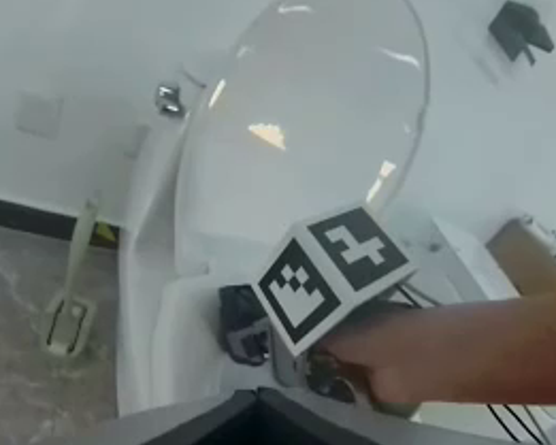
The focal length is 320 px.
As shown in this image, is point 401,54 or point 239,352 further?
point 401,54

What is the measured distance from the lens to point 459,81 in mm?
815

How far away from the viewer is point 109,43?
0.53 m

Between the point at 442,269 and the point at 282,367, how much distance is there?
0.81m

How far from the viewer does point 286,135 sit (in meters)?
0.42

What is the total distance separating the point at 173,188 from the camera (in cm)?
38.8

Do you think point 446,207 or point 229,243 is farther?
point 446,207

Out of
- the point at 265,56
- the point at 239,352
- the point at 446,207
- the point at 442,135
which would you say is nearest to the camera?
the point at 239,352

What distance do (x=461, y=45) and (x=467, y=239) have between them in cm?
61.3

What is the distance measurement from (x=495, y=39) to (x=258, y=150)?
32.52 inches

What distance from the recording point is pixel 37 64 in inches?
19.91

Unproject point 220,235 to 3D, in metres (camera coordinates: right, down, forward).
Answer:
(-0.081, 0.018, 0.452)

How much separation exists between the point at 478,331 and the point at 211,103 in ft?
1.07

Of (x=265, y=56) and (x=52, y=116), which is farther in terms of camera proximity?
(x=52, y=116)

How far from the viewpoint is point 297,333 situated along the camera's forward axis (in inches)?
7.94

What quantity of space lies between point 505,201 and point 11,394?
1.73m

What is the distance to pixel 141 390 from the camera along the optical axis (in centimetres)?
27.0

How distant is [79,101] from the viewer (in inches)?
22.89

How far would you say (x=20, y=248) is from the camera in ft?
2.24

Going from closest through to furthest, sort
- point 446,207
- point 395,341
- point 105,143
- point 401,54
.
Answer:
1. point 395,341
2. point 401,54
3. point 105,143
4. point 446,207

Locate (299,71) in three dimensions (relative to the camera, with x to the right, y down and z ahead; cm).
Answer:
(2.8, -18.5, 37.5)

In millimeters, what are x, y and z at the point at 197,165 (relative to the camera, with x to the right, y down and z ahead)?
(-98, -71, 381)

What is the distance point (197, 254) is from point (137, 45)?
454 millimetres
